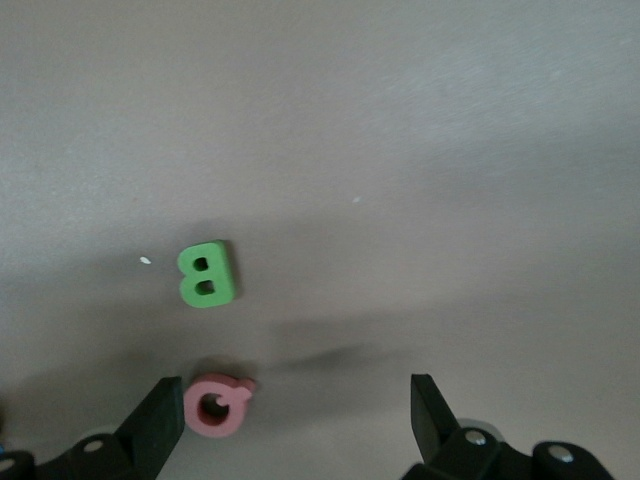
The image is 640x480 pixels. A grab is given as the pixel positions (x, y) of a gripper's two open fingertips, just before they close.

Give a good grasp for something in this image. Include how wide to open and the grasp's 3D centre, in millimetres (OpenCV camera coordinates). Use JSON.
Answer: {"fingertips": [[161, 277], [254, 267]], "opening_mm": 47, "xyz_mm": [-57, 15, 192]}

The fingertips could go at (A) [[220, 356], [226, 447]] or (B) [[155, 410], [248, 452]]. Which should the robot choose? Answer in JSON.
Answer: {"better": "A", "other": "slips"}

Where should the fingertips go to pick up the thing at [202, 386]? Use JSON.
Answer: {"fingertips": [[169, 378], [264, 420]]}

